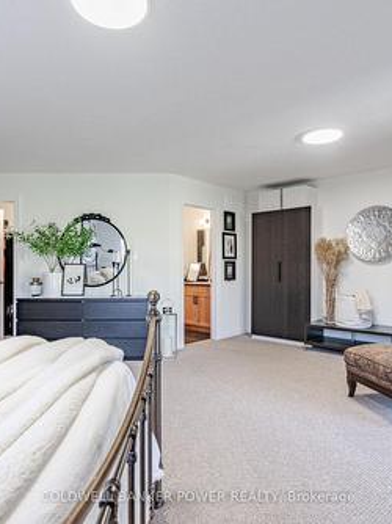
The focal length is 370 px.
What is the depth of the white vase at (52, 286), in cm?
467.6
